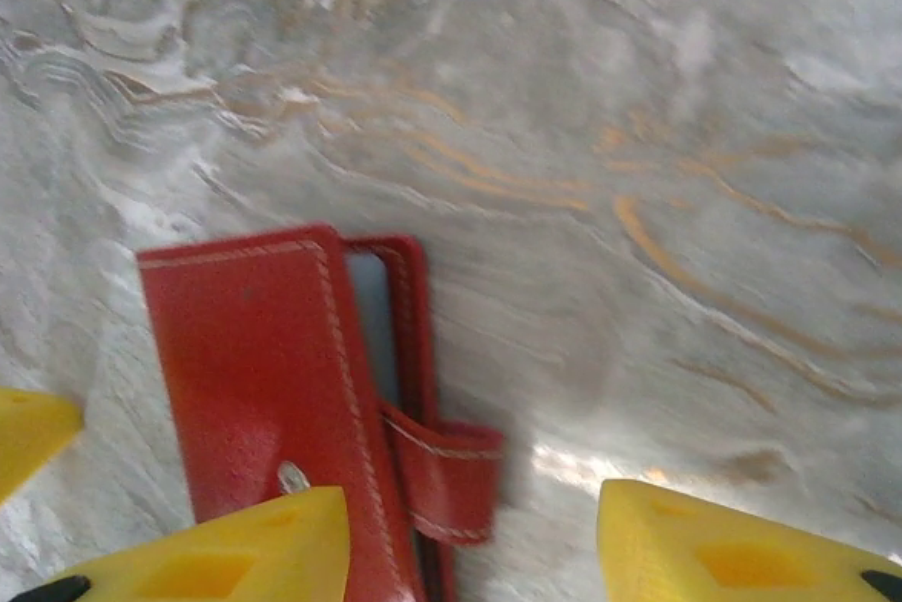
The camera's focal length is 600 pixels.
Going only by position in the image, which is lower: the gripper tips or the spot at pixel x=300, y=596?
the spot at pixel x=300, y=596

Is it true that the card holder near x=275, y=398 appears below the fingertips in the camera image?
no

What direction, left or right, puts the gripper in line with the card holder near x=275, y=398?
left

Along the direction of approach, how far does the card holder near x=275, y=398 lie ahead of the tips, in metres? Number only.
0.032

